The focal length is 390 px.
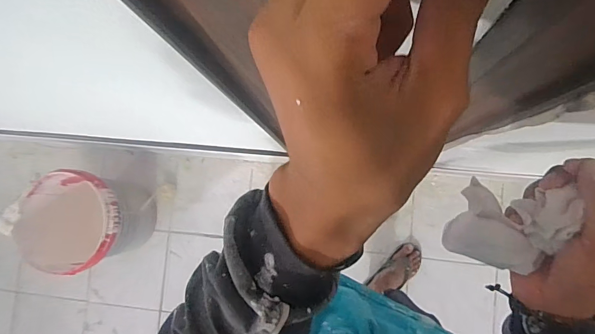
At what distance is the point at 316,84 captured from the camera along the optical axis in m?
0.110

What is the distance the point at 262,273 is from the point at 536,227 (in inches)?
9.42

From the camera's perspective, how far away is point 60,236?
1410mm

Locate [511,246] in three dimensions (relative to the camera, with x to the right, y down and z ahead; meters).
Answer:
(0.178, 0.066, 0.325)

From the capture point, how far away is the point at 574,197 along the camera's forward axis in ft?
0.993

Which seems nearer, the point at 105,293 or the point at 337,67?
the point at 337,67

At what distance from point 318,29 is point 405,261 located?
1.410 metres

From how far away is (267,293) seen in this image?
19.6cm

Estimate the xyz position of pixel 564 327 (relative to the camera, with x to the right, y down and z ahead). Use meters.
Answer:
(0.203, 0.122, 0.297)

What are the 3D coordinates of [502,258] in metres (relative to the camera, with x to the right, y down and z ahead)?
(0.170, 0.076, 0.323)

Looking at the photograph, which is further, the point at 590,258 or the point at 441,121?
the point at 590,258

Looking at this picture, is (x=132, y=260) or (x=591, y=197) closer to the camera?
(x=591, y=197)

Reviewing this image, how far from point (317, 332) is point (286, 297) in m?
0.319

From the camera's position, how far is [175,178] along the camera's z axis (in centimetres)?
150.1

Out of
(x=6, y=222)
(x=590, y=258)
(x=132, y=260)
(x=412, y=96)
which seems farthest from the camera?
(x=132, y=260)

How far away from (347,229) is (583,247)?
0.223 m

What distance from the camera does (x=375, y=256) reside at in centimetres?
151.6

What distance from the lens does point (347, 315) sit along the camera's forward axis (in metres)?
0.497

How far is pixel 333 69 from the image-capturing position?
0.354 ft

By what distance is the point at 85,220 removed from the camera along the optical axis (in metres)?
1.476

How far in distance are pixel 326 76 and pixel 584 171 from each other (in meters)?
0.285

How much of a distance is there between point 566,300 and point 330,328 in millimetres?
263

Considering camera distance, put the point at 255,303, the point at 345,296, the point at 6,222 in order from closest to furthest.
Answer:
the point at 255,303 → the point at 345,296 → the point at 6,222
